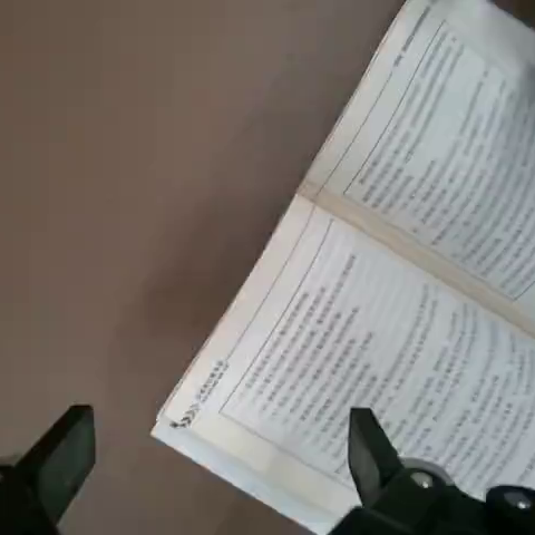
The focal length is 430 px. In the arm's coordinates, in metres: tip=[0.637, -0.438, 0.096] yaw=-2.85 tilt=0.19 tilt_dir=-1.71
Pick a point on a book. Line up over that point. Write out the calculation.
Book: at (424, 289)
Spot straight below the gripper: (222, 379)
Error right in the image ≈ 0.110 m
Error up in the image ≈ 0.046 m
Image right, in the arm's axes = (cos(yaw), sin(yaw)) = (cos(-2.85), sin(-2.85)) = (-0.958, -0.287)
Image up, in the arm's axes = (-sin(yaw), cos(yaw)) = (0.287, -0.958)
Move = error right × image right + error up × image up = 0.110 × (-0.958, -0.287) + 0.046 × (0.287, -0.958) = (-0.092, -0.076) m
Goal = tip + move = (0.637, -0.438) + (-0.092, -0.076) = (0.545, -0.514) m
Distance to move = √((-0.092)² + (-0.076)²) = 0.119 m
Lined up to begin with (within 0.02 m)? 0.119 ≥ 0.02, so no
